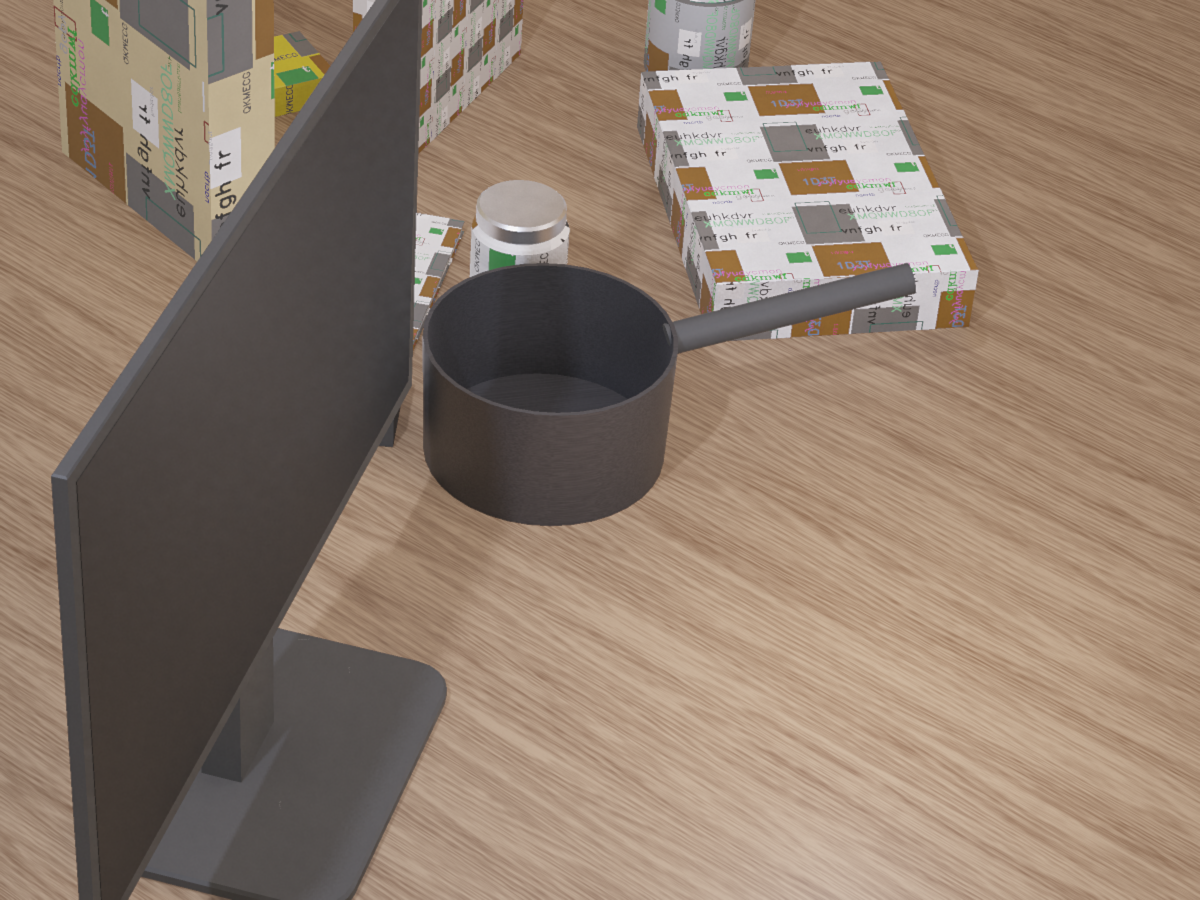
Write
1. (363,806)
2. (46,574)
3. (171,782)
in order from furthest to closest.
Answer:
(46,574) > (363,806) > (171,782)

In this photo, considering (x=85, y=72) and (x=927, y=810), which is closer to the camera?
(x=927, y=810)

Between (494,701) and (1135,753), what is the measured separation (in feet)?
1.30

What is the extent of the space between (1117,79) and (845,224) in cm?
40.1

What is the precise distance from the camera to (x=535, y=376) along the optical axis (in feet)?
7.06

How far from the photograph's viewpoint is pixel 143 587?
152.2cm

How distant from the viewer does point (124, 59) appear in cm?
221.1

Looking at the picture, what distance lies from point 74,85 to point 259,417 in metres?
0.71

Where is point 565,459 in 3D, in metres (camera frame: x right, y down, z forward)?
(-0.022, 0.006, 1.996)

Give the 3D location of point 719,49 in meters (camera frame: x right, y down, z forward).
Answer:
(0.095, -0.317, 2.431)

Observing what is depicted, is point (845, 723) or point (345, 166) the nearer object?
point (345, 166)

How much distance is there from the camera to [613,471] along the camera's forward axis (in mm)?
2019

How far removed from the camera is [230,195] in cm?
220.1

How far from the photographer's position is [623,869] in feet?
5.88

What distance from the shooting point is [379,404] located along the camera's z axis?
1.90m

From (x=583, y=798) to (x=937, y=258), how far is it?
57.0 cm

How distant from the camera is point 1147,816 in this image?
6.080ft
